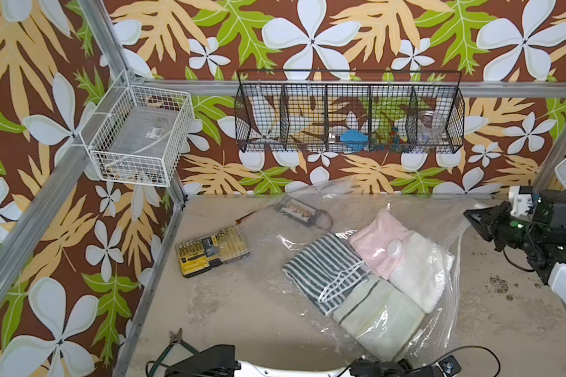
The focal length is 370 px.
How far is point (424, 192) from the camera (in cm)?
127.1
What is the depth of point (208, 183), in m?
1.23
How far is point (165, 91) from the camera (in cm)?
92.6
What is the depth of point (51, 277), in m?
0.70
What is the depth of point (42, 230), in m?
0.64
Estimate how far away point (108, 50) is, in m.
0.86
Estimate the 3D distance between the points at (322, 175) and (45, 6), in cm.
75.0
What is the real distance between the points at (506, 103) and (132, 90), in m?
0.97
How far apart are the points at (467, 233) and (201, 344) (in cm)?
68.8
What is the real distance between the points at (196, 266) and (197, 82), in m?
0.49
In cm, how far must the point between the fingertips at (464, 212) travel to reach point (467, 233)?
5.2
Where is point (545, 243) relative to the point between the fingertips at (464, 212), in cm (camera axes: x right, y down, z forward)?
8.5, 6.6, -17.5
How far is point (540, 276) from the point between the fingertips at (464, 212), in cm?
24.0
